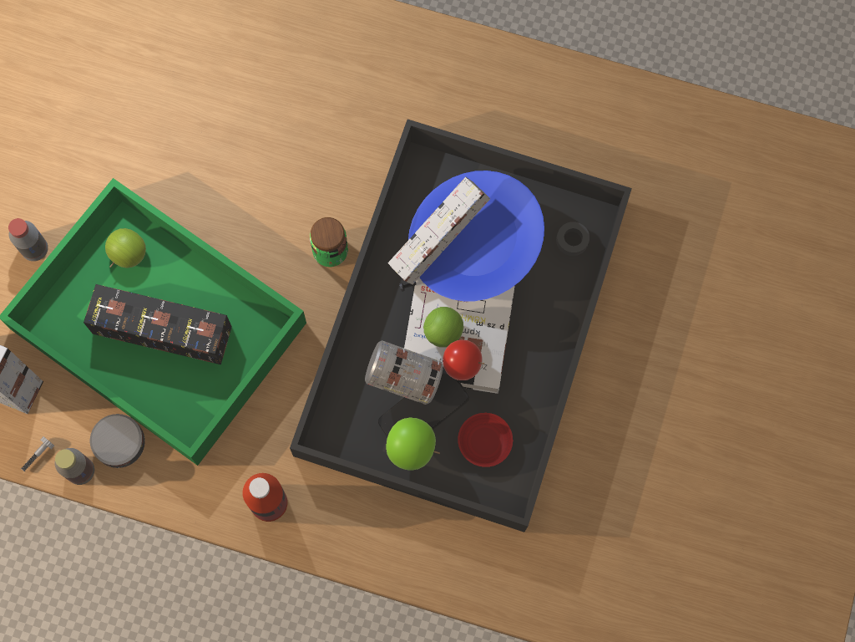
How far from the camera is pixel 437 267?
2413mm

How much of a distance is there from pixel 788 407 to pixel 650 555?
13.58 inches

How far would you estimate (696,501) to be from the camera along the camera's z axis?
236.3 cm

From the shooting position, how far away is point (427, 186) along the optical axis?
250.1cm

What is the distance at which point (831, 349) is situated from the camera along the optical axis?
243.6 cm

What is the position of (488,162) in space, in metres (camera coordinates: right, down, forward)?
(0.105, -0.275, 2.499)

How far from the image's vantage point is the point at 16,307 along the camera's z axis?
2.37 m

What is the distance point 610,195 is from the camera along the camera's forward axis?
2.46 metres

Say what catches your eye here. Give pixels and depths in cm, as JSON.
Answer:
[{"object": "can", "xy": [117, 440], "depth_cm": 234.2}, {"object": "bottle", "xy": [265, 496], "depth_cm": 221.3}]

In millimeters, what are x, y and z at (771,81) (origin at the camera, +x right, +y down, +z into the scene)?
(844, -587, 3528)

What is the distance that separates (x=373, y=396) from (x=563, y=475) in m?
0.34

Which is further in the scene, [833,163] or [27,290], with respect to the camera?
[833,163]

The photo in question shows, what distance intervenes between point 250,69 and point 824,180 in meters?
1.03

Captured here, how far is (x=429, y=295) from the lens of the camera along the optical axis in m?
2.41

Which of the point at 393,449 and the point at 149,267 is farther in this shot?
the point at 149,267

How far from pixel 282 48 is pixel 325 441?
718 mm

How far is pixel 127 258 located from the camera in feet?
7.88
